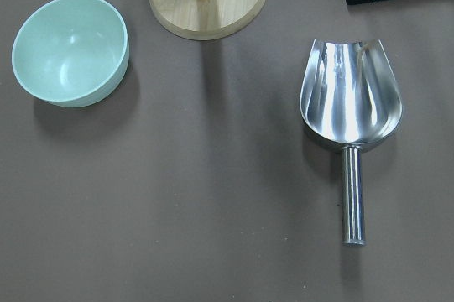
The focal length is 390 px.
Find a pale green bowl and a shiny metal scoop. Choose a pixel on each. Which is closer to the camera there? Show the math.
Pale green bowl: pixel (70, 52), depth ≈ 48.1 cm
Shiny metal scoop: pixel (349, 94), depth ≈ 40.1 cm
Depths: 40.1 < 48.1
Closer: shiny metal scoop
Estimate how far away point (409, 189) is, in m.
0.389
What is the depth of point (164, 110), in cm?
45.2
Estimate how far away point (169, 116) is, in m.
0.449
